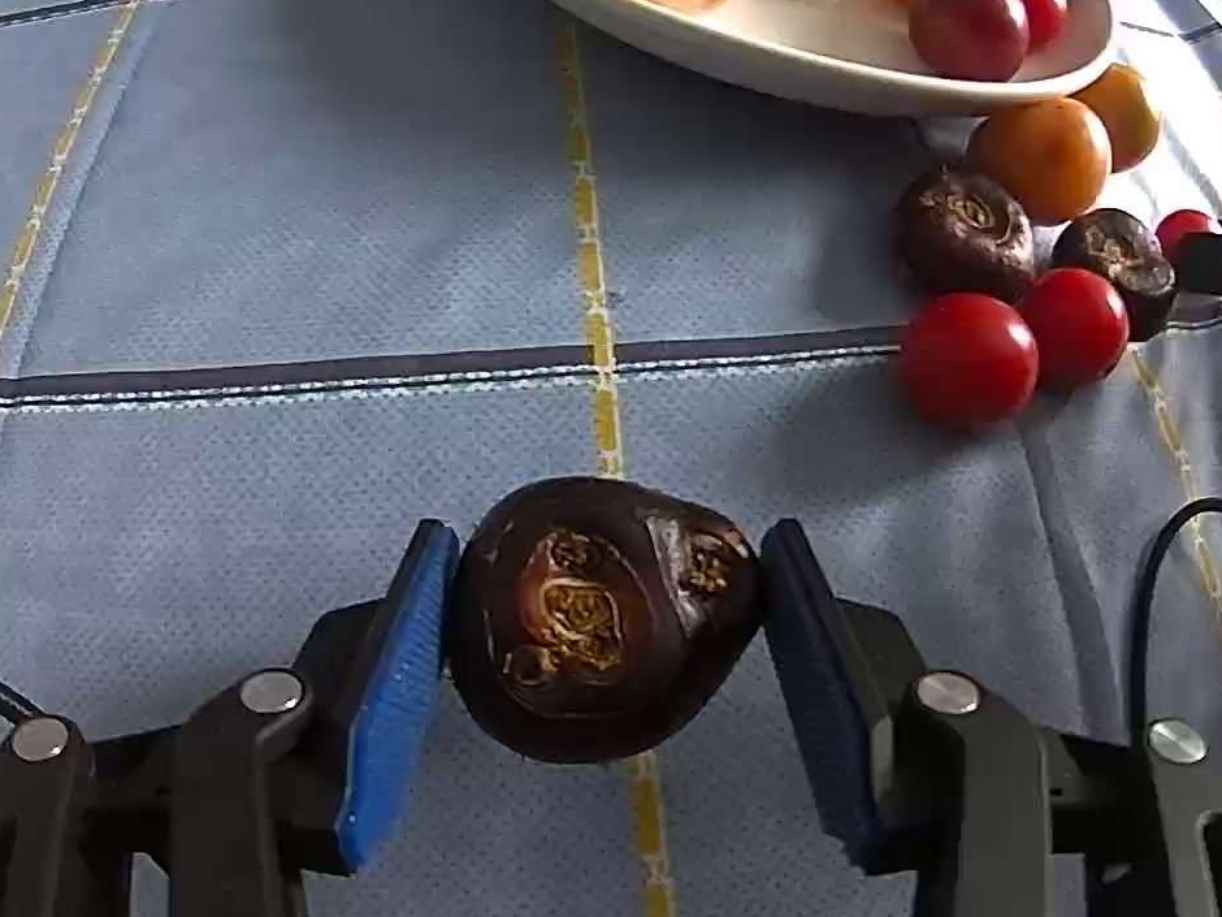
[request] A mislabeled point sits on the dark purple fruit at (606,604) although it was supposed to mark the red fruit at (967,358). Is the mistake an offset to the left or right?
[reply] left
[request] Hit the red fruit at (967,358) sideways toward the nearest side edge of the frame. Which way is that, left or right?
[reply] right
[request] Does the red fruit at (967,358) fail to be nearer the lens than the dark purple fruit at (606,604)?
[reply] yes
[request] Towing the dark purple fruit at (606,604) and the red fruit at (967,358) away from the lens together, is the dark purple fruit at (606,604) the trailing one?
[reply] yes
